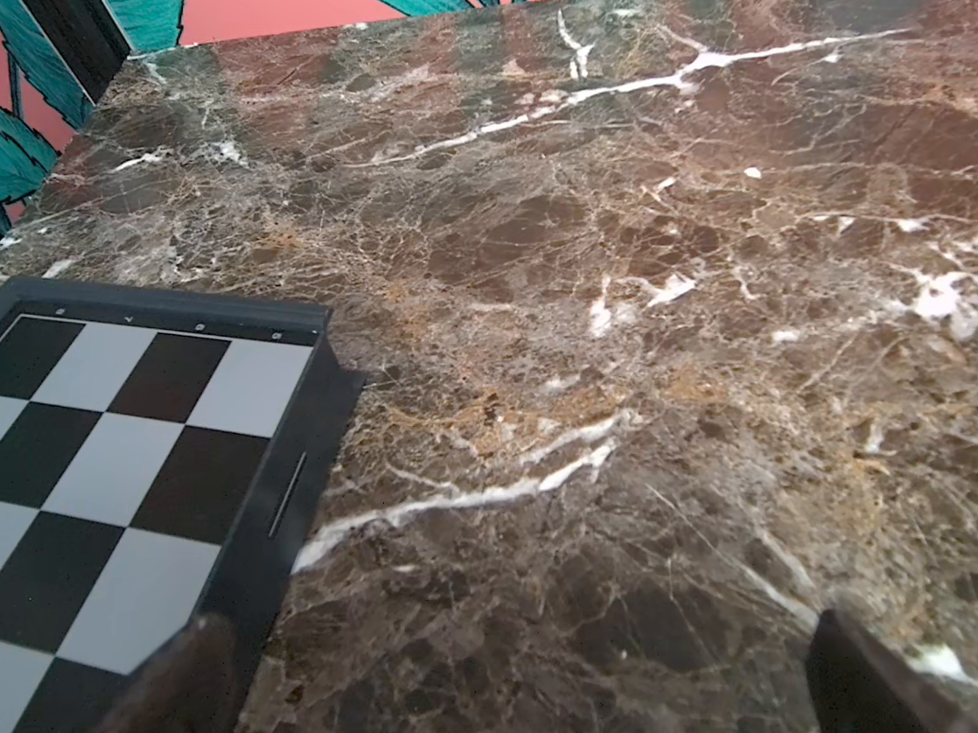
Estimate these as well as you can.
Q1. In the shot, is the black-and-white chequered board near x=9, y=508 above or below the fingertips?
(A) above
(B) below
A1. (A) above

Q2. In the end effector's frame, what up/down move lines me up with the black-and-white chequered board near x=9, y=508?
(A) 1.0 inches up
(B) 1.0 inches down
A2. (B) 1.0 inches down

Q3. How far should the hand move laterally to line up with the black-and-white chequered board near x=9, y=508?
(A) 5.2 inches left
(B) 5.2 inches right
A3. (A) 5.2 inches left

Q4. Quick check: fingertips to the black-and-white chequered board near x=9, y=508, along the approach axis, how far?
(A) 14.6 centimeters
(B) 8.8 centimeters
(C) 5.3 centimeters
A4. (C) 5.3 centimeters

